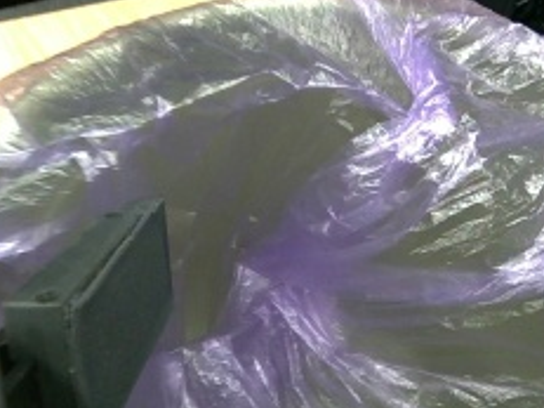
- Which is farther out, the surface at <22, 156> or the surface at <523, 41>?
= surface at <523, 41>
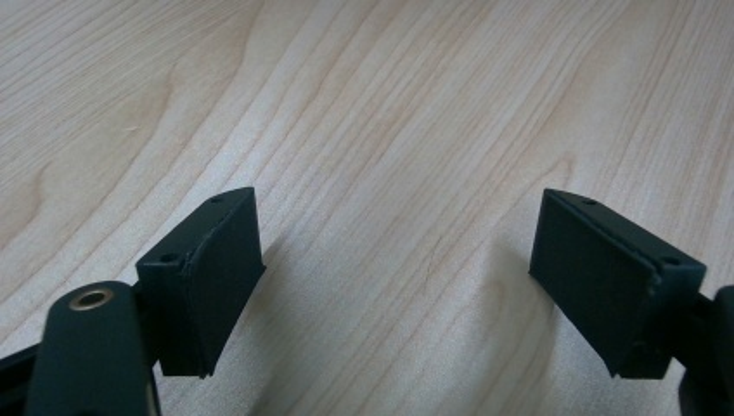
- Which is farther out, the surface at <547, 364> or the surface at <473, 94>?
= surface at <473, 94>
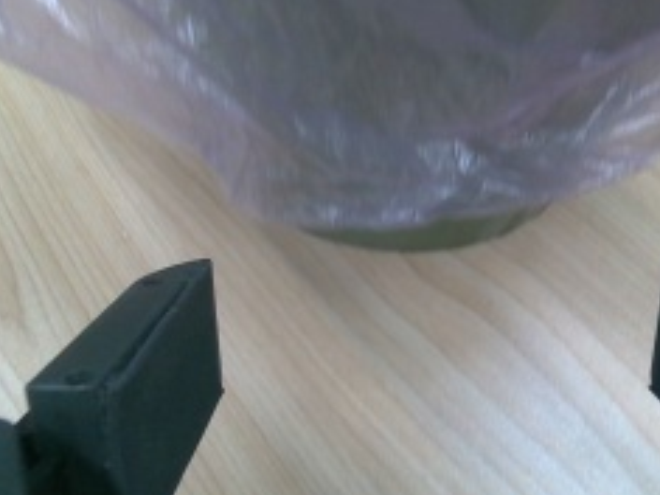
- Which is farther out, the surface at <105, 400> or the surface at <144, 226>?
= surface at <144, 226>
